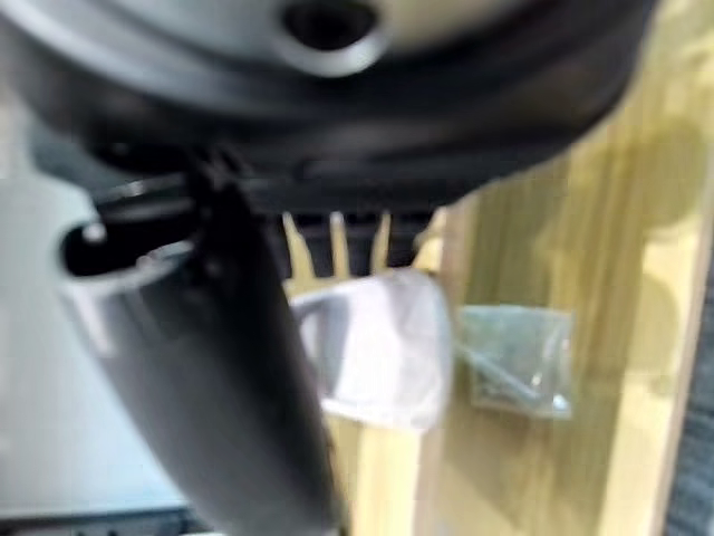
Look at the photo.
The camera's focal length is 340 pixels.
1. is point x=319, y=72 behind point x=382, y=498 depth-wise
No.
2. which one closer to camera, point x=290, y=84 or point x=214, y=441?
Point x=290, y=84.
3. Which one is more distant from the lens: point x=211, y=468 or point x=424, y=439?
Point x=424, y=439.
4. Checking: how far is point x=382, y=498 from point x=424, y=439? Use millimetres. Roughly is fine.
65 millimetres.
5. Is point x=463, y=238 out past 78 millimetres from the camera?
Yes.
